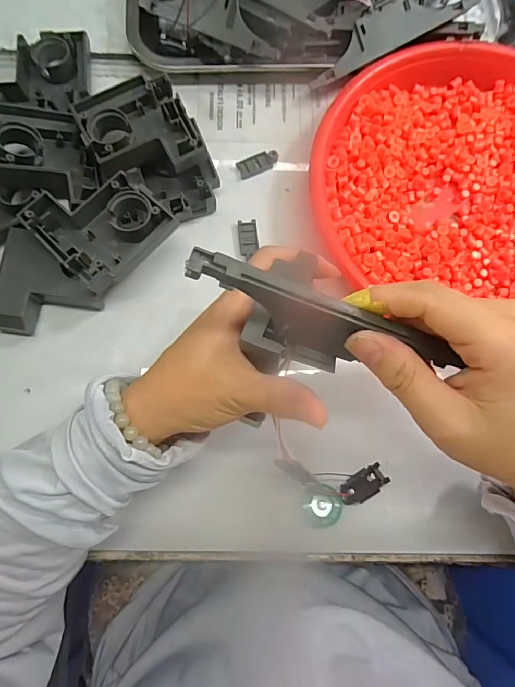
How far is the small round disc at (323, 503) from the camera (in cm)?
28.5
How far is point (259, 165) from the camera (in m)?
0.343
